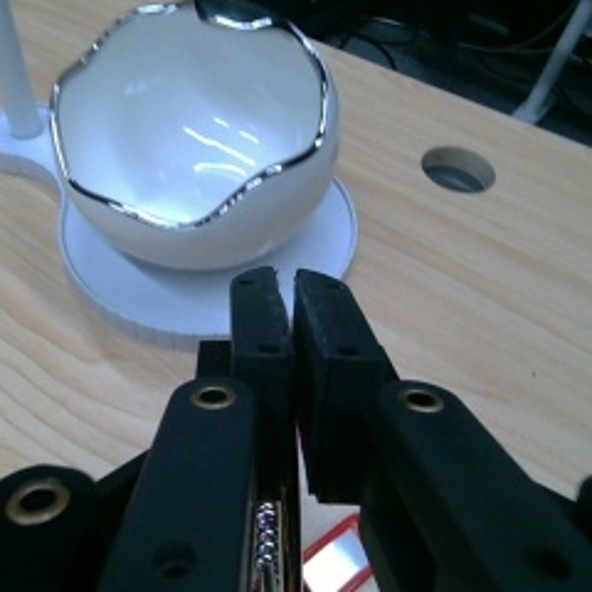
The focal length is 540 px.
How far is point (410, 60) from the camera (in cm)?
168.0
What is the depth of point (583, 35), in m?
1.342
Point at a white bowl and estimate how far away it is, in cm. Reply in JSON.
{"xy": [196, 134], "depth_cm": 30.3}
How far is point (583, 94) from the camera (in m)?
1.595
